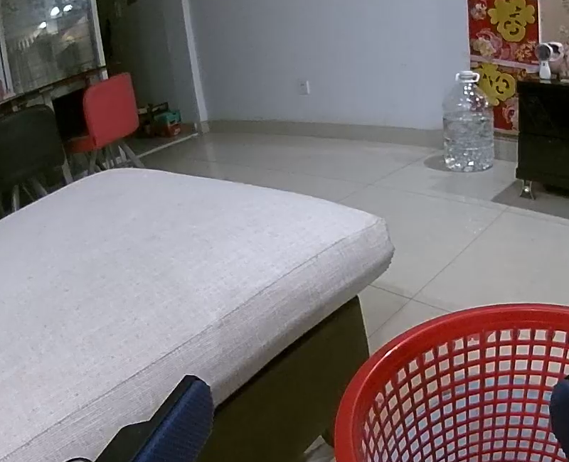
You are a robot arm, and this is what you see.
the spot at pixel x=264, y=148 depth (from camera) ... 2.70 m.
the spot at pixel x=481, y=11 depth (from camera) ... 1.63 m.
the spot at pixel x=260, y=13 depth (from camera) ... 2.70 m.
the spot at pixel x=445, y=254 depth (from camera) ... 1.21 m.
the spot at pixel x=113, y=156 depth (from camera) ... 2.64 m.
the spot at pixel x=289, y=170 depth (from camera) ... 2.18 m.
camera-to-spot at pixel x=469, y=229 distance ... 1.31 m.
